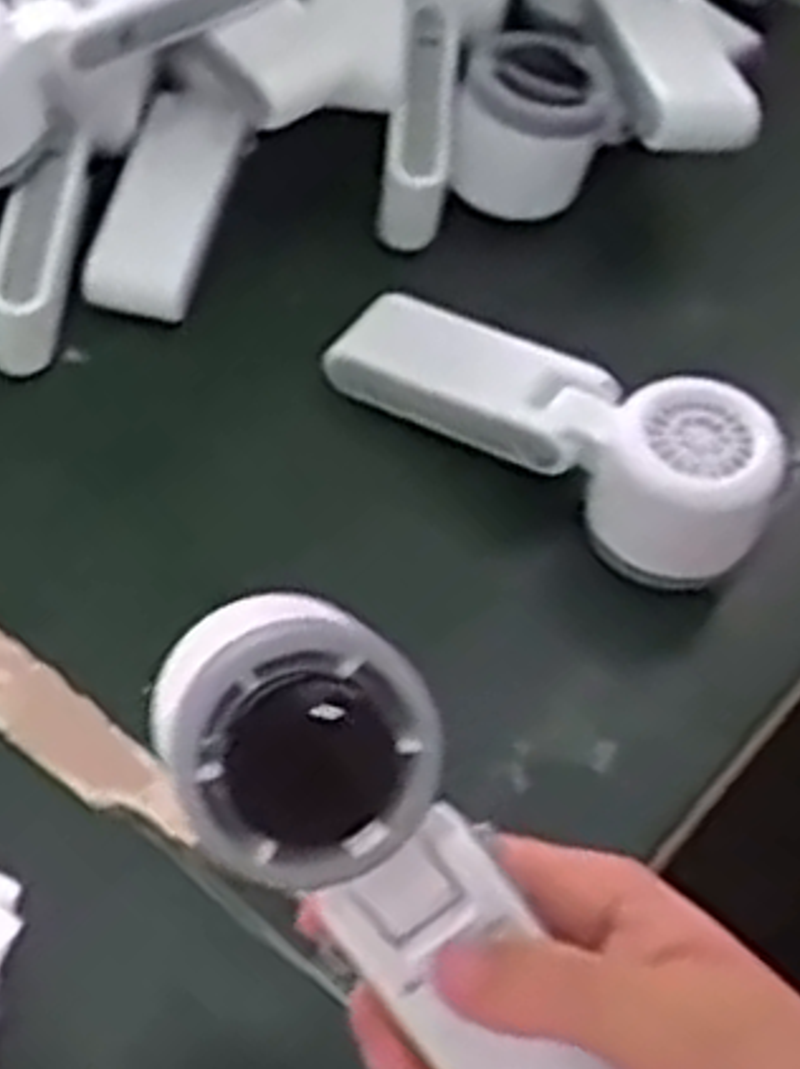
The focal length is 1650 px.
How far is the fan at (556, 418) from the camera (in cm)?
60.0
